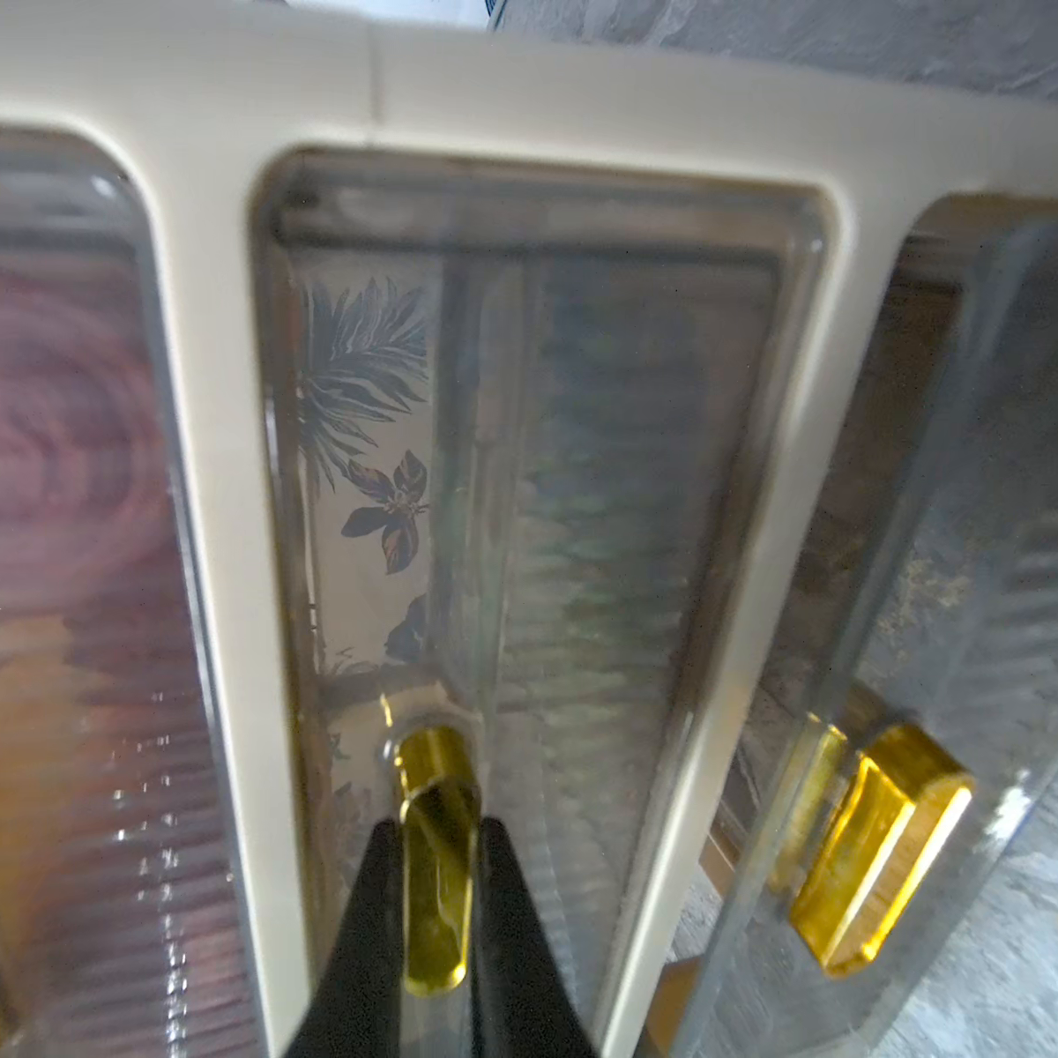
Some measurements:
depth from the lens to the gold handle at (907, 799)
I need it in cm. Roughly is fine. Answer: ~10 cm.
